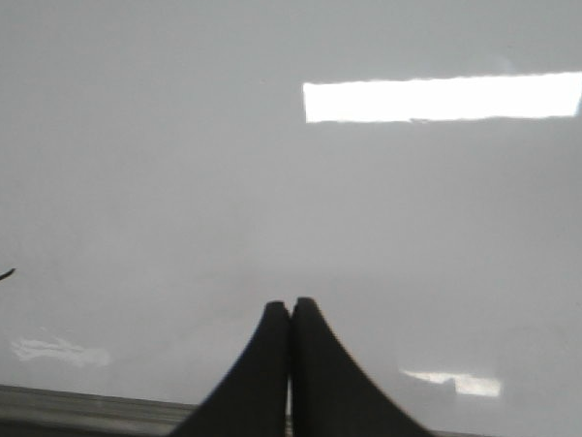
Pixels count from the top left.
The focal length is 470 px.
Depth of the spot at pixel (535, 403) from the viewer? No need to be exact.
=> 10 inches
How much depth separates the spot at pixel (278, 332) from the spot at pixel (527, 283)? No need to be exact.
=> 6 inches
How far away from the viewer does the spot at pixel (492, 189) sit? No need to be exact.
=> 11 inches
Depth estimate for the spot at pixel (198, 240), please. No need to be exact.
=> 12 inches
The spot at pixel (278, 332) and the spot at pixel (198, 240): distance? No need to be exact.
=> 8 inches
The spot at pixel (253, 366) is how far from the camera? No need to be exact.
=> 3 inches
